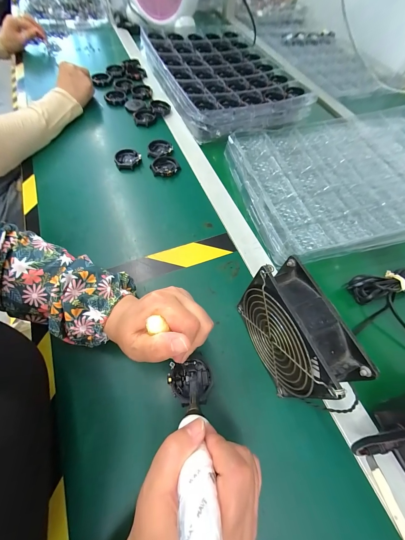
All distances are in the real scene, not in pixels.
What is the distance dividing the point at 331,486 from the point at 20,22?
3.898 feet

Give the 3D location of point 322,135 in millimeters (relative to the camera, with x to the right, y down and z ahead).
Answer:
(265, -297, 497)

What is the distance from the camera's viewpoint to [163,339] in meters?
0.166

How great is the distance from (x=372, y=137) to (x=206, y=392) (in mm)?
629

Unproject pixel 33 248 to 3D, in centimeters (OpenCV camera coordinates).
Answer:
(-19.3, -2.4, 25.6)

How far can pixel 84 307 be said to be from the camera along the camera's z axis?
0.757 feet

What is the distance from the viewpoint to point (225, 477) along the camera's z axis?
0.450 ft

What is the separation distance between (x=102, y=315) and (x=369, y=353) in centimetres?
39.1

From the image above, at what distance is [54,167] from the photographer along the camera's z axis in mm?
435

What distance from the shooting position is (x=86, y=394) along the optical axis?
0.836ft

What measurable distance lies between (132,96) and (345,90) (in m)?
0.632

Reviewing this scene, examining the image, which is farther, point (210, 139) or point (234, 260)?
point (210, 139)

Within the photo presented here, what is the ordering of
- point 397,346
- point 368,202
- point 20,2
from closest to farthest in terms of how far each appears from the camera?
point 397,346 < point 368,202 < point 20,2

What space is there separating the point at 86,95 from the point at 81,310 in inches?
21.71

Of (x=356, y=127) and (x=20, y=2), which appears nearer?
(x=356, y=127)

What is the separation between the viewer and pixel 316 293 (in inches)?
7.97

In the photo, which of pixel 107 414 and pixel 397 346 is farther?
pixel 397 346

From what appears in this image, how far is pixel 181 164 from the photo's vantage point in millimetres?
450

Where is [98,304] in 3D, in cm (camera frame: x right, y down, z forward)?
(-10.7, 3.5, 23.0)

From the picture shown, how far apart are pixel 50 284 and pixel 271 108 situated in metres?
0.565

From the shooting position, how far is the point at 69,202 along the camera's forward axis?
39.4cm

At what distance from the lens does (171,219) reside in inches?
15.30

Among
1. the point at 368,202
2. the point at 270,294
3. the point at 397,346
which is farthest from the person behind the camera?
the point at 368,202
